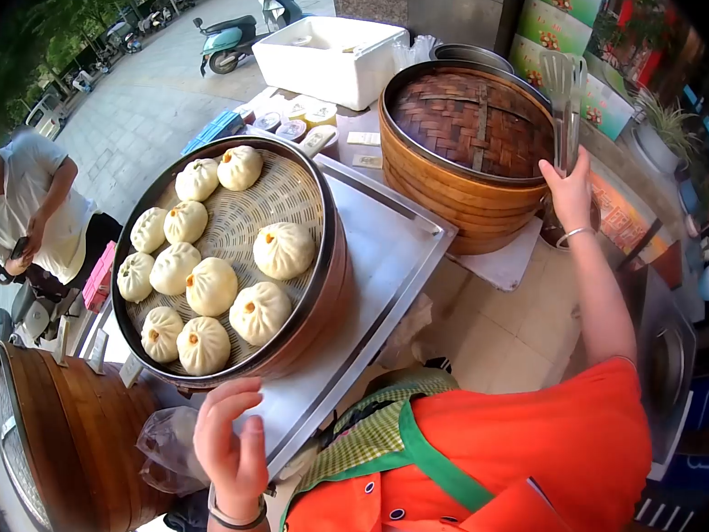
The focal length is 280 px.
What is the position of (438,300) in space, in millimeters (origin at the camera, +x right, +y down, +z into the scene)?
(424, 173, 1366)

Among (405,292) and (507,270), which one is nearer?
(405,292)

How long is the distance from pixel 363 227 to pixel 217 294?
12.51 inches

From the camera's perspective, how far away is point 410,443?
0.206 meters

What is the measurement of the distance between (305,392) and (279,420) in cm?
7.5

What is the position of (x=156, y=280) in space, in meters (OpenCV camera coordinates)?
(-0.299, 0.019, 0.346)

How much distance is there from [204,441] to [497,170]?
1.799 ft

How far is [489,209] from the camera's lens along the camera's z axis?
1.507ft

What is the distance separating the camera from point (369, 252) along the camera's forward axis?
0.545 meters

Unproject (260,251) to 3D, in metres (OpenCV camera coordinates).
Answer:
(-0.120, -0.020, 0.346)

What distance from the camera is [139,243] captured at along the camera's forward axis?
1.256 ft

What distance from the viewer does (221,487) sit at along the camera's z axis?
0.160m

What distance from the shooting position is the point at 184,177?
0.410 metres

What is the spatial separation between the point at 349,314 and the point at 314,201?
0.231 metres

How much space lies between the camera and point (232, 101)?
2474 mm

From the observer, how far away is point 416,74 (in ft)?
1.775

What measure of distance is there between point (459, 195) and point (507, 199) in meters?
0.086

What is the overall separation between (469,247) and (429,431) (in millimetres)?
504

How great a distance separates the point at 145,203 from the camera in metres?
0.414
